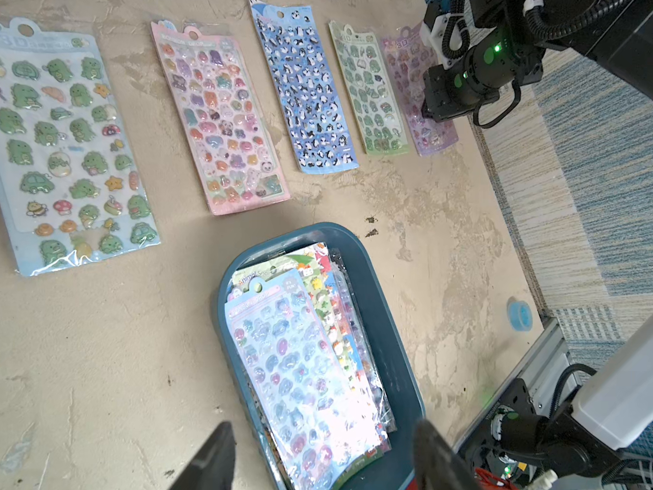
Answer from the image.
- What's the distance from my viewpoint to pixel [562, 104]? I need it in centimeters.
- 58 centimeters
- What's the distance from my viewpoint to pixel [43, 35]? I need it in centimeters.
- 27 centimeters
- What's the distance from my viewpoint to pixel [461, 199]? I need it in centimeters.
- 56 centimeters
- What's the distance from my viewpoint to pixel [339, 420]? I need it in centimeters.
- 31 centimeters
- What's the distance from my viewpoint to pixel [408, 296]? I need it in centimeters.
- 44 centimeters
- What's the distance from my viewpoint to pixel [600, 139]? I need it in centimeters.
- 55 centimeters
